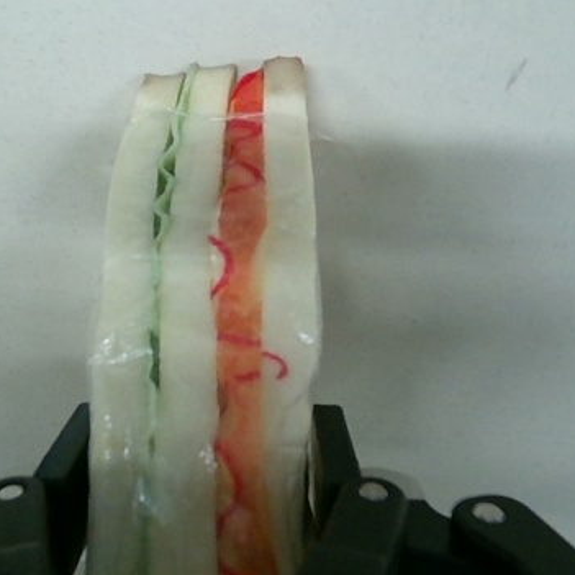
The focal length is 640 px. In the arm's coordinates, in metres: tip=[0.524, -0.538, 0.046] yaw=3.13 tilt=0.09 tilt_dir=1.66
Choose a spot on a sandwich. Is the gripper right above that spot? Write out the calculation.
Sandwich: pixel (217, 302)
Going straight down, the gripper lands at: (212, 433)
Offset right in the image ≈ 0.004 m
Offset up in the image ≈ 0.042 m
Image right, in the arm's axes = (cos(yaw), sin(yaw)) = (cos(3.13), sin(3.13)) = (-1.000, 0.012)
Image up, in the arm's axes = (-sin(yaw), cos(yaw)) = (-0.012, -1.000)
Move = offset right · image right + offset up · image up = 0.004 · (-1.000, 0.012) + 0.042 · (-0.012, -1.000) = (-0.005, -0.042) m
Goal = tip + move = (0.524, -0.538) + (-0.005, -0.042) = (0.519, -0.580) m
Length of the move = √((-0.005)² + (-0.042)²) = 0.042 m
Lined up (within 0.02 m)? 0.042 ≥ 0.02, so no
